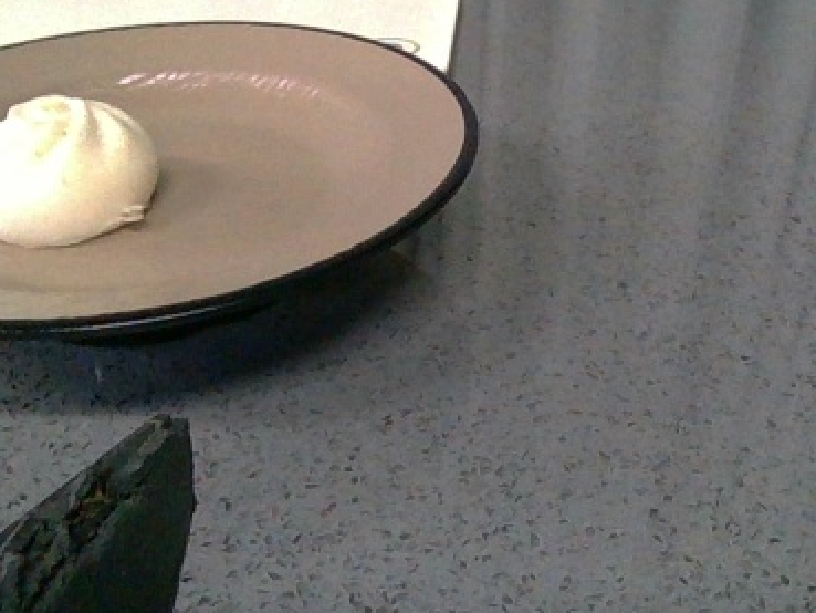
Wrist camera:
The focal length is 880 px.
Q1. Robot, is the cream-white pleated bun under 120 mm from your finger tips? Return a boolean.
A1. False

